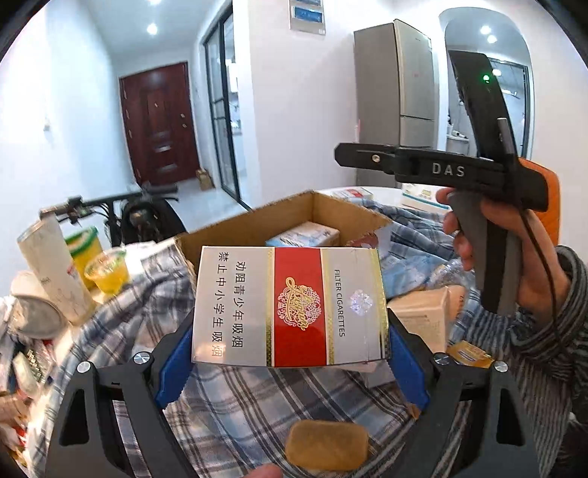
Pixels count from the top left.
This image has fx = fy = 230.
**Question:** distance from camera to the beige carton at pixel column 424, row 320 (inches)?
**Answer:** about 5.6in

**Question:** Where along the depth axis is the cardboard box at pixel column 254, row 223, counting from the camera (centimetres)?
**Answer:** about 29.3cm

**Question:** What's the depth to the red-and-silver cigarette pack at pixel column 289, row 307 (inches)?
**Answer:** about 3.7in

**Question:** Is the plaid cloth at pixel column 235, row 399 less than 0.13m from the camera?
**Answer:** no

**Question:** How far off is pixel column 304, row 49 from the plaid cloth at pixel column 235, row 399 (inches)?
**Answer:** about 74.2in

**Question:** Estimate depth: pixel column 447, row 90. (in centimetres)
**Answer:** about 151.5cm

